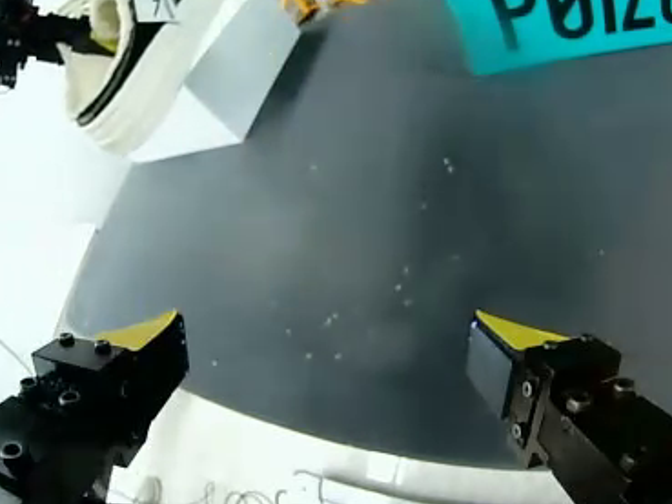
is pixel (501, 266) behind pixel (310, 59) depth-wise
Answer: No.
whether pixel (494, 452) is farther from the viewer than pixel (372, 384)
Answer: No.
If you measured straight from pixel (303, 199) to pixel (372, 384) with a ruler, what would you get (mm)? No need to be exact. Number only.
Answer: 234
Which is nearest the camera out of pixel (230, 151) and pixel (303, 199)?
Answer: pixel (303, 199)
